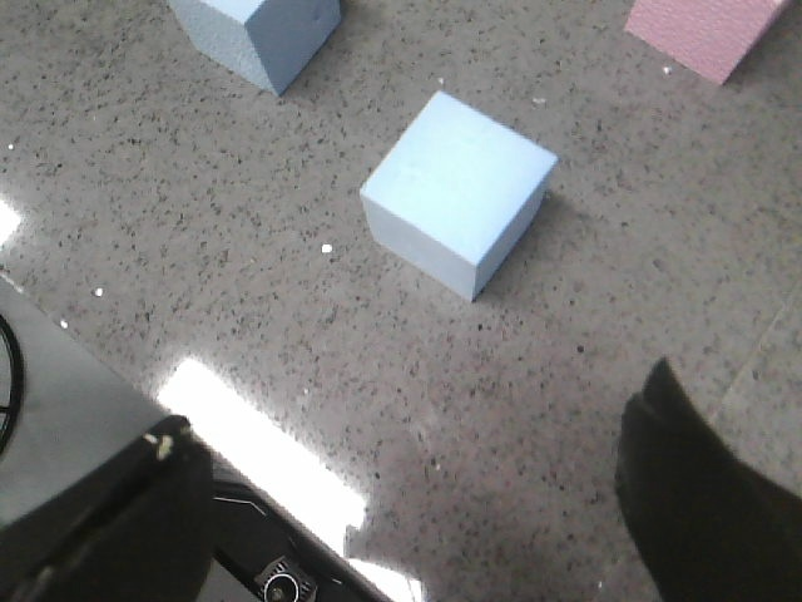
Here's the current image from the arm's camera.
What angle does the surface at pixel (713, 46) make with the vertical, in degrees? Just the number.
2

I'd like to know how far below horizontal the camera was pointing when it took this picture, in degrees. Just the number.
74

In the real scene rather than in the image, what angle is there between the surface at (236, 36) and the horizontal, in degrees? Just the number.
89

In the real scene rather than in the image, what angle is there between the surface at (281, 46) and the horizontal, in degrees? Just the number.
89

